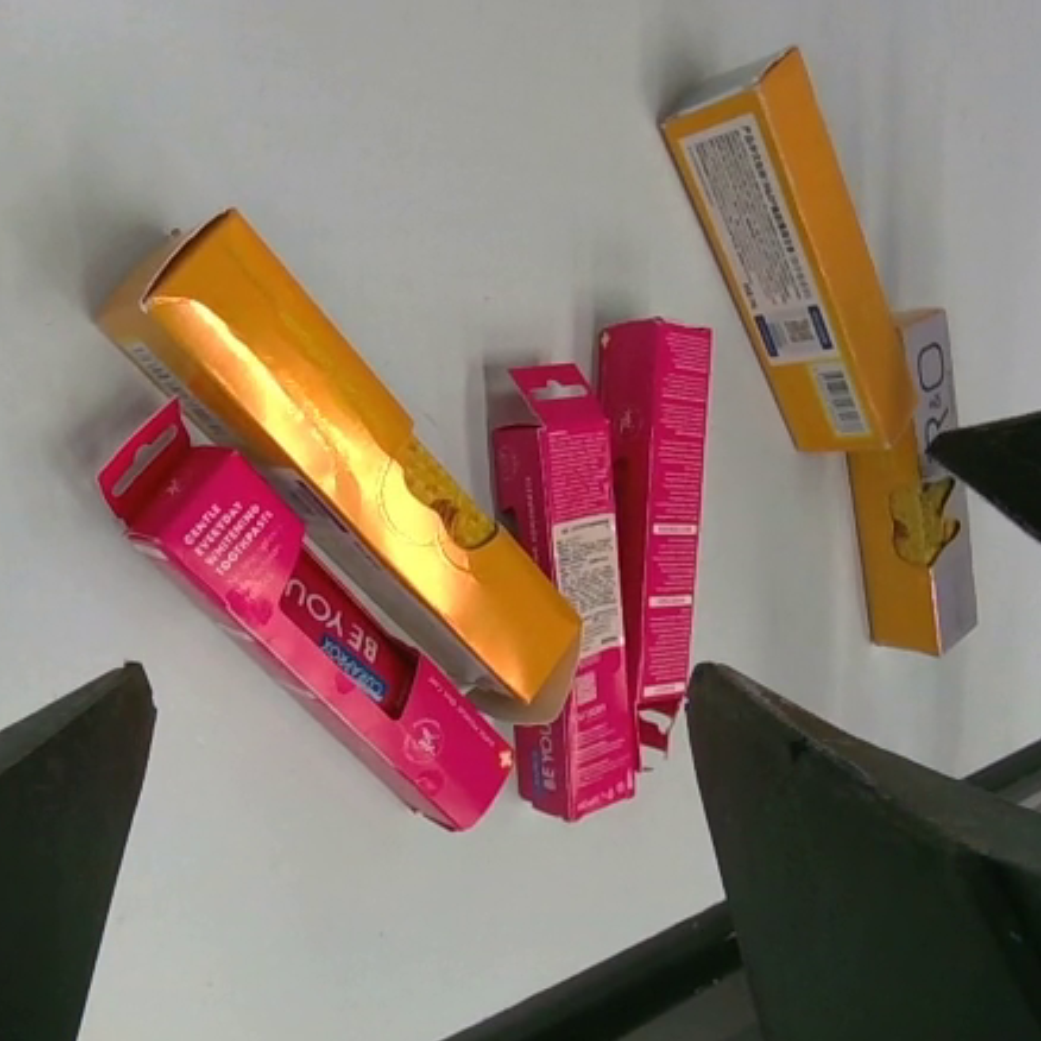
1. Does moving the pink carton at pixel (193, 505) to the image centre require decreasing its x-coordinate?
No
2. If the gripper is at the image centre, which way, right or left, must it move in the image to get away from the box at pixel (747, 136)?
Left
